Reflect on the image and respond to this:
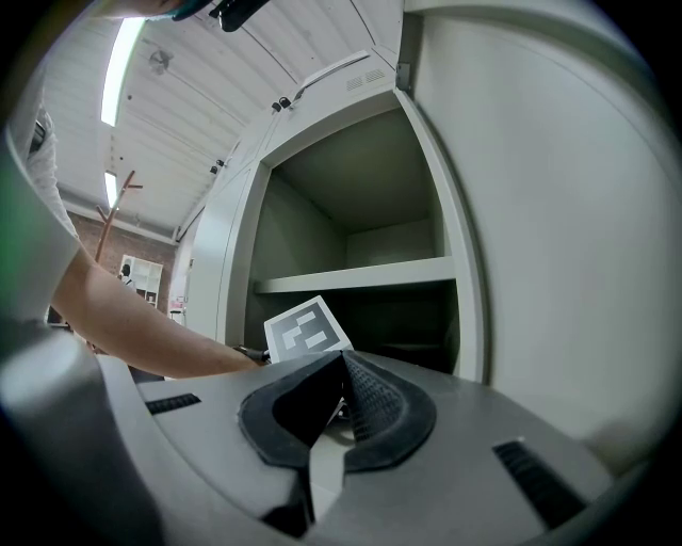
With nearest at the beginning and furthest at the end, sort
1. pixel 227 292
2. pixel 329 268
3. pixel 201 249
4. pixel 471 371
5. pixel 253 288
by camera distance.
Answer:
pixel 471 371, pixel 227 292, pixel 253 288, pixel 201 249, pixel 329 268

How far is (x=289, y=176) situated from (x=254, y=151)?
0.339 ft

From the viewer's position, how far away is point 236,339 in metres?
0.183

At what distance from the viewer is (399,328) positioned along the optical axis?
0.455 meters

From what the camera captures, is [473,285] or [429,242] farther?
[429,242]

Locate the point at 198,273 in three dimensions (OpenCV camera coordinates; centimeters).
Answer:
(-30.3, 0.5, 27.2)

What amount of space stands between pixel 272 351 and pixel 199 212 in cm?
355.4

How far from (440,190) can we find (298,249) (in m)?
0.315

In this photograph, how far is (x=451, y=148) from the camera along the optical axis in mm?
87

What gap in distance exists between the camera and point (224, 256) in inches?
8.46

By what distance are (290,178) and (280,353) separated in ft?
1.123

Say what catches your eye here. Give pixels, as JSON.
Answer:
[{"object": "brick wall", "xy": [107, 257]}, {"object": "white ceiling", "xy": [265, 53]}, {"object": "long light", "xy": [122, 68]}]

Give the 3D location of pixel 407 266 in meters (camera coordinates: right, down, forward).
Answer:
(0.060, -0.005, 0.141)

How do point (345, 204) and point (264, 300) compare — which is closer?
point (264, 300)

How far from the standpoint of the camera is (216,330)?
0.615 ft

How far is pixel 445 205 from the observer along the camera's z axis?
3.40 inches

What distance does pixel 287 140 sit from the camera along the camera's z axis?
0.681 feet

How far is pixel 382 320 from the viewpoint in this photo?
48.4 centimetres
